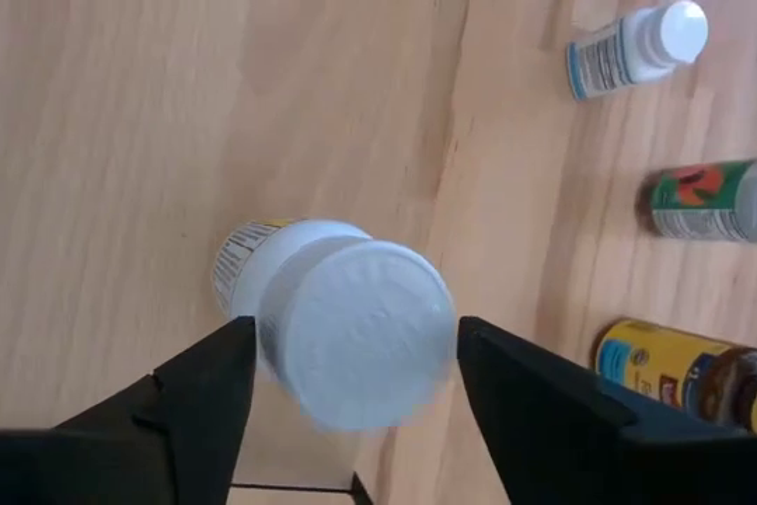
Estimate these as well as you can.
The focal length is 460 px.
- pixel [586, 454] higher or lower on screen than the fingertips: lower
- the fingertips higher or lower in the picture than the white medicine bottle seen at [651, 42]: lower
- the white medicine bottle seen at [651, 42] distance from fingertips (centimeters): 33
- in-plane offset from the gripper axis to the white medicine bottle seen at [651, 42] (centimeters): right: 21, then up: 8
